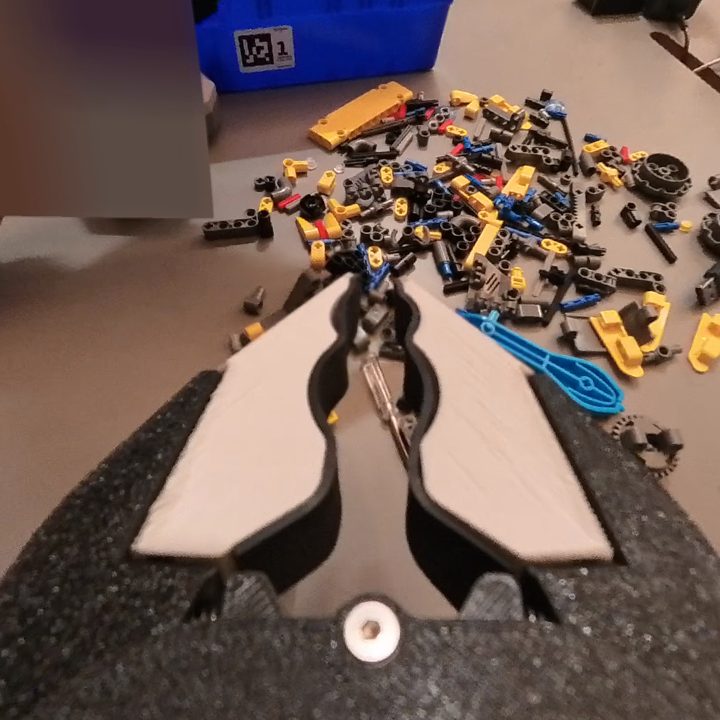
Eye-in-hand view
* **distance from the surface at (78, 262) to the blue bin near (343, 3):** 24.1 centimeters
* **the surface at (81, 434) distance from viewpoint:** 22.3 centimeters
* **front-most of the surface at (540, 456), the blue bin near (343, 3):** the surface at (540, 456)
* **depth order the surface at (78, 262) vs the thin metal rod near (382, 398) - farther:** the surface at (78, 262)
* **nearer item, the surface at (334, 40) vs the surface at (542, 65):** the surface at (334, 40)
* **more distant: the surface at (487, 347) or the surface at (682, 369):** the surface at (682, 369)
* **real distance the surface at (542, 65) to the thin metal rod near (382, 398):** 34.9 centimeters
